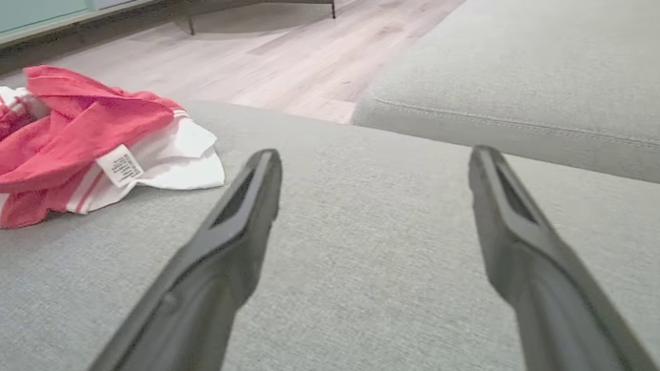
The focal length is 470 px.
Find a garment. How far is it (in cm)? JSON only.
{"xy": [30, 137], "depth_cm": 40.0}
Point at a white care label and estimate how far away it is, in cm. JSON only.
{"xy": [120, 164], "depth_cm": 40.5}
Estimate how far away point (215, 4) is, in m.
2.878
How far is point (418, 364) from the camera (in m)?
0.244
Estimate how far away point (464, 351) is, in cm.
24.9
